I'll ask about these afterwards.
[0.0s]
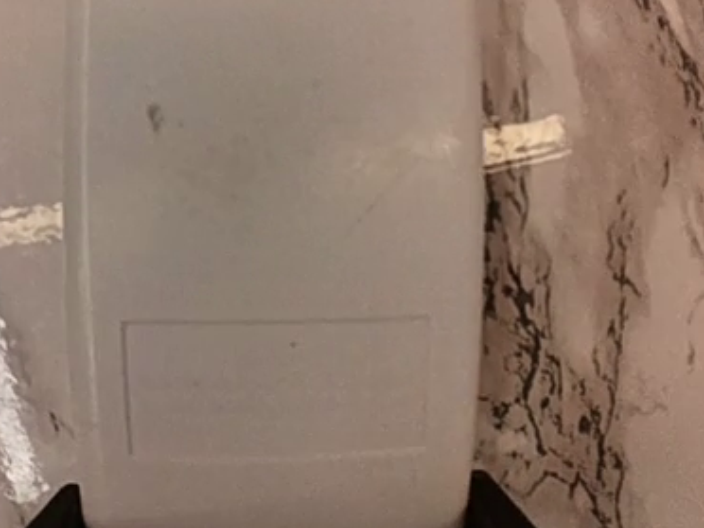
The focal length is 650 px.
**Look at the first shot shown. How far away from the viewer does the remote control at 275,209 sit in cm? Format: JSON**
{"result_cm": 8}

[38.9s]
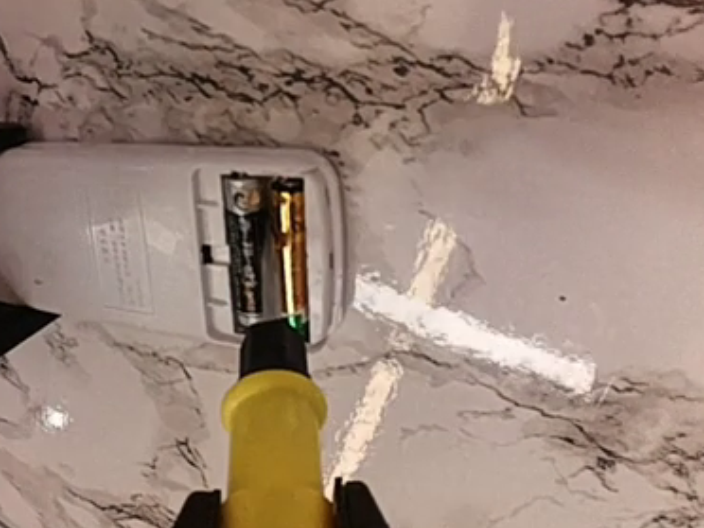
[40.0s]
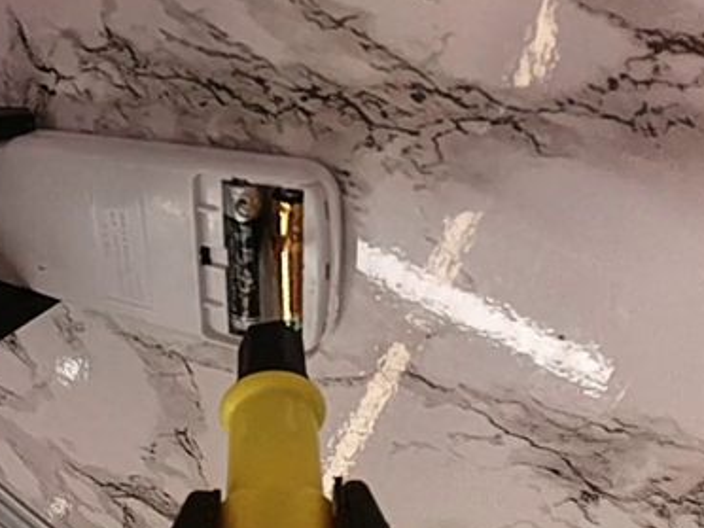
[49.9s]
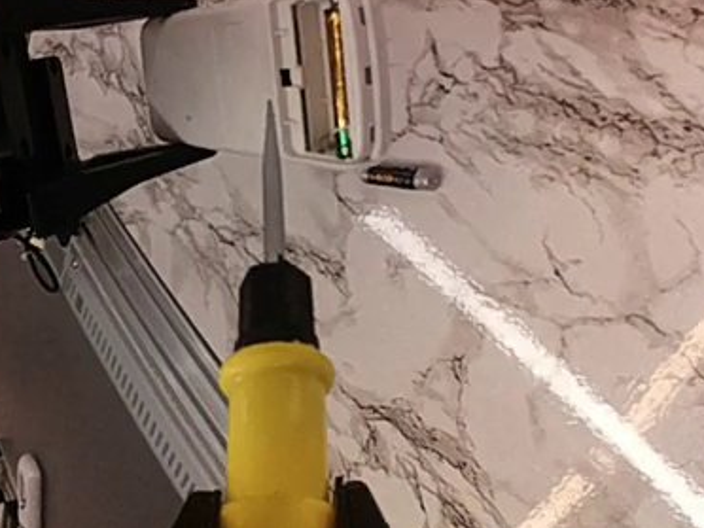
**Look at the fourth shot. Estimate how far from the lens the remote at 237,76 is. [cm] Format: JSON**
{"result_cm": 21}

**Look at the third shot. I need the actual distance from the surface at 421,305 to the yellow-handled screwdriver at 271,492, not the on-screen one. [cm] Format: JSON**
{"result_cm": 9}

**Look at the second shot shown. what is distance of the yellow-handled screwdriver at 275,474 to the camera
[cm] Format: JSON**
{"result_cm": 9}

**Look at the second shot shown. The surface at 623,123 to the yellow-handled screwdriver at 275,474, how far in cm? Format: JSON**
{"result_cm": 11}

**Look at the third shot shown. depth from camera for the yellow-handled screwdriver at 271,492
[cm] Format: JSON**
{"result_cm": 9}

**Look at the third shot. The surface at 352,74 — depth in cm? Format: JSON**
{"result_cm": 15}

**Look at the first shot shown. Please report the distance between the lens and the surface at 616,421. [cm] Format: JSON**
{"result_cm": 11}

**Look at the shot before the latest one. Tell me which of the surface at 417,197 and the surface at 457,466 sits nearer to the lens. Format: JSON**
{"result": "surface at 417,197"}

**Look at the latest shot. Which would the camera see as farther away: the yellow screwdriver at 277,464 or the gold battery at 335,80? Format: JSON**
{"result": "gold battery"}

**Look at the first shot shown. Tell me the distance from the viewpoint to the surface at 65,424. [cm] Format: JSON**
{"result_cm": 9}

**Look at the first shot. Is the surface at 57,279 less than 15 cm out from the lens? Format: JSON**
{"result": true}

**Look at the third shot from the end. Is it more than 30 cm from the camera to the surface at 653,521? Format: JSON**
{"result": false}

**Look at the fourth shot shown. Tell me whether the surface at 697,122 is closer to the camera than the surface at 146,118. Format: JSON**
{"result": true}

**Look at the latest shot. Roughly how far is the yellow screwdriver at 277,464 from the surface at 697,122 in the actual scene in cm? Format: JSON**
{"result_cm": 21}

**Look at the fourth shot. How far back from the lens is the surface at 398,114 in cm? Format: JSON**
{"result_cm": 32}

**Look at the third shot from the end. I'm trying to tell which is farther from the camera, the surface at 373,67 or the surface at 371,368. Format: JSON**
{"result": "surface at 371,368"}

